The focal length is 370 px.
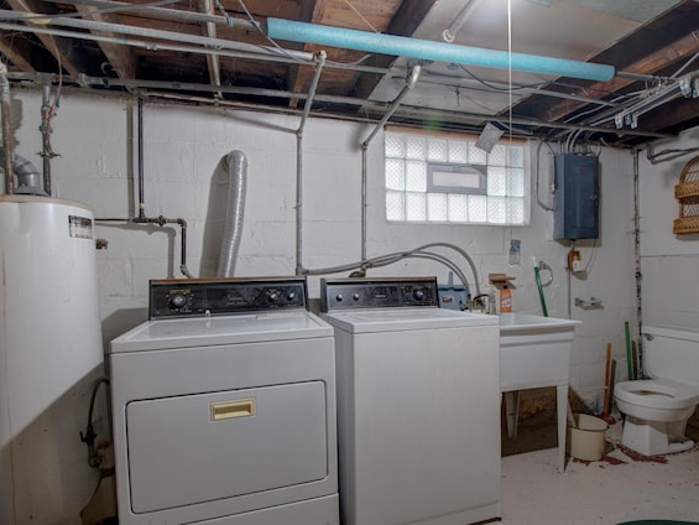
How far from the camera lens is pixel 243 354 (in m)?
1.32

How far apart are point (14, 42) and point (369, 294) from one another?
205 cm

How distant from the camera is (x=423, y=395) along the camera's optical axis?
1.52 m

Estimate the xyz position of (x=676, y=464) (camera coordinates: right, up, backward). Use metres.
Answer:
(1.97, -1.22, -2.13)

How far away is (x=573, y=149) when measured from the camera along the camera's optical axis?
110 inches

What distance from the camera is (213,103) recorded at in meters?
2.15

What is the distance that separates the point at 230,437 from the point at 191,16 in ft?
4.92

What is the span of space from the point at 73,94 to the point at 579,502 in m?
3.39

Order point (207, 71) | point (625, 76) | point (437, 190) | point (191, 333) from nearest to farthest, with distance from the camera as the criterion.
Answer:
point (191, 333) → point (625, 76) → point (207, 71) → point (437, 190)

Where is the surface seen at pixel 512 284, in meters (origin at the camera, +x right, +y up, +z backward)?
(1.22, -0.16, -2.69)

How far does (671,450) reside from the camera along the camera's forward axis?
88.5 inches

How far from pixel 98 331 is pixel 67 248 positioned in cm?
38

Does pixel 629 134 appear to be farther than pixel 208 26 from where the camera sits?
Yes

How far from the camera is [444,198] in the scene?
8.59 feet

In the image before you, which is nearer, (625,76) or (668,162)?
(625,76)

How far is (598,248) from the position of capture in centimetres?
289

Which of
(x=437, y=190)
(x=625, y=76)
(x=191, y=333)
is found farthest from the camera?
(x=437, y=190)

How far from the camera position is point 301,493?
4.52ft

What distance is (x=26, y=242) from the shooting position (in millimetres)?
1388

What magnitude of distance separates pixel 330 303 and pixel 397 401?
68cm

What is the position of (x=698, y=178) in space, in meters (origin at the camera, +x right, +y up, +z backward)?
(2.55, 0.61, -2.58)

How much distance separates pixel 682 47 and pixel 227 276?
257cm

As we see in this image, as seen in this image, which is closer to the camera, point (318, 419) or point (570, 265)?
point (318, 419)
